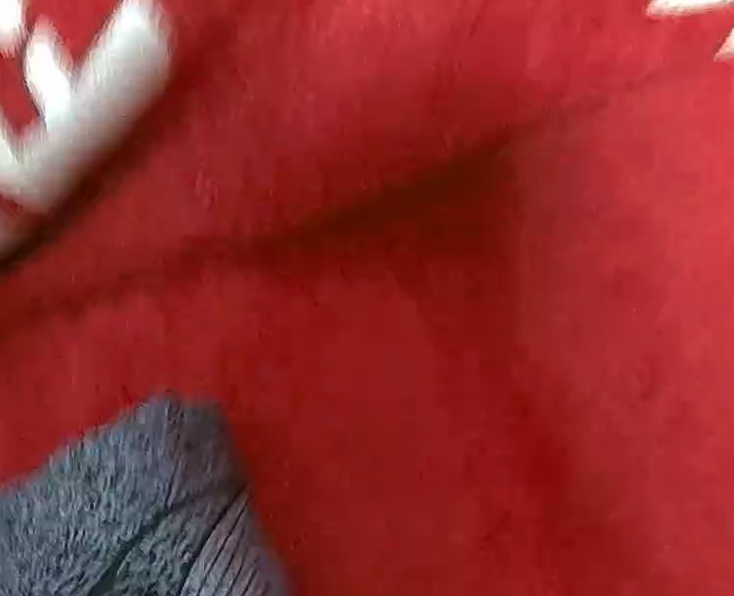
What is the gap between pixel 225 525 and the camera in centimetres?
12.4

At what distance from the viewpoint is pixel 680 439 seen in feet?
0.535

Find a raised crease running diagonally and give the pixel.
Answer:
(359, 208)

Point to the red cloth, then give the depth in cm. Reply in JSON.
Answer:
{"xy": [605, 434], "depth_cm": 16.8}

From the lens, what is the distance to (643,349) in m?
0.174

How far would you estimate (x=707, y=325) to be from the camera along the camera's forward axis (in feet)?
0.558

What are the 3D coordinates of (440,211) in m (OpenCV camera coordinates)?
(0.025, -0.029, 0.200)

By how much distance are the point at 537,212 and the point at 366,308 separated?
0.215 feet

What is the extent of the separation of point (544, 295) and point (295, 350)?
0.260 ft

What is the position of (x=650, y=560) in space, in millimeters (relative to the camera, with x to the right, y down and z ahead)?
(86, 68, 151)

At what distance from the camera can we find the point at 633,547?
0.505 feet

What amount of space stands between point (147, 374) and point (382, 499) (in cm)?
8.4

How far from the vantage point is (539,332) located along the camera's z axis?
0.182 m

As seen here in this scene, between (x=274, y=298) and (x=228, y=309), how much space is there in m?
0.015

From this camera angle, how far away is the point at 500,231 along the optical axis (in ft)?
0.637

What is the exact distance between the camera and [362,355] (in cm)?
17.9
